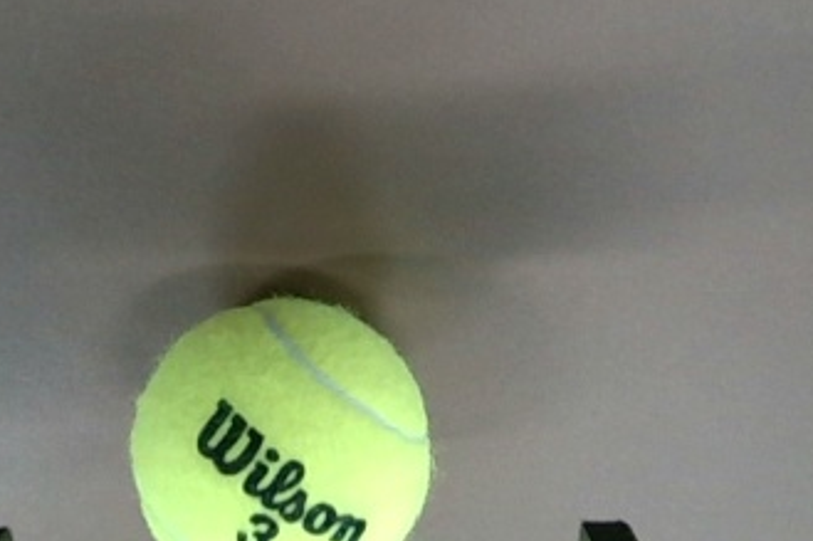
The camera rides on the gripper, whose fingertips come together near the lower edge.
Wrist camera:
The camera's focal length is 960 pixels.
need to line up on the yellow-green tennis ball, how much each way
I need it in cm. Positive means right and up.
-0.5, +0.3
Estimate how much forward motion is left before the fingertips draw level with the yellow-green tennis ball. I need it in cm.
2.8
